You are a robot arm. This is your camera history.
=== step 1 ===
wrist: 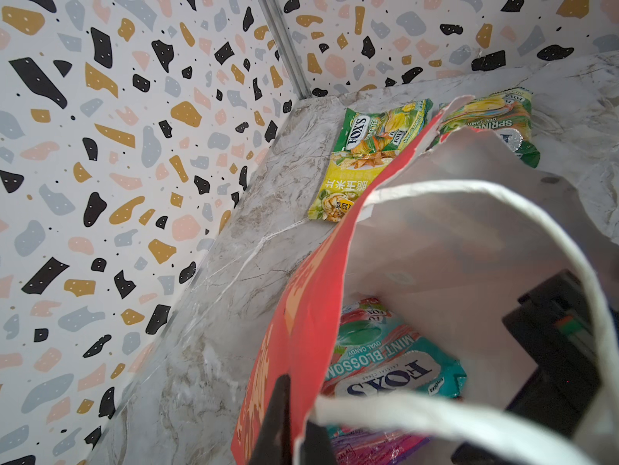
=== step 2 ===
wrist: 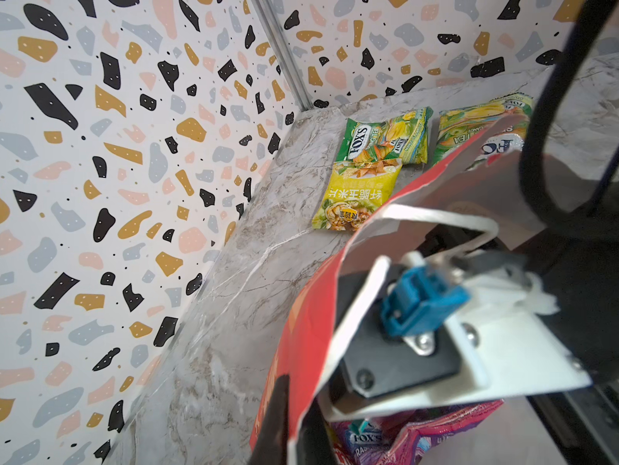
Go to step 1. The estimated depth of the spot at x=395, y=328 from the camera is 10.5 in.
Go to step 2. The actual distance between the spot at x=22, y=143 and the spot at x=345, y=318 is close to 18.7 in.
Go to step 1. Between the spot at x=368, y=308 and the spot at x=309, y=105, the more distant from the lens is the spot at x=309, y=105.
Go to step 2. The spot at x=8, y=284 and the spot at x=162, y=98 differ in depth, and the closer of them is the spot at x=8, y=284.
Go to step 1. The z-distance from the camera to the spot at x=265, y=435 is 2.5 in.
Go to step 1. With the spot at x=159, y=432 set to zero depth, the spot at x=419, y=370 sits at -5.7 in.
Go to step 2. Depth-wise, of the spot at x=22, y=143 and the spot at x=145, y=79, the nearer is the spot at x=22, y=143.
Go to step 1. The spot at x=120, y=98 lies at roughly 16.0 in from the camera.
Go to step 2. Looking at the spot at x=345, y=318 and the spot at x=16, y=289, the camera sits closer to the spot at x=345, y=318.
